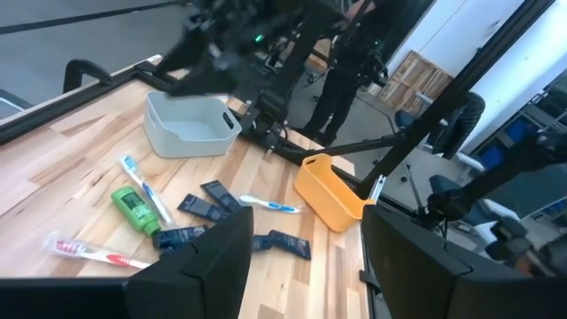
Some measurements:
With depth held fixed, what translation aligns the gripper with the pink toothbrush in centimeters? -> left by 31, down by 19
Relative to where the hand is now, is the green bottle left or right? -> left
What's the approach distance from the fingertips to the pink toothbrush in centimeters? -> 23
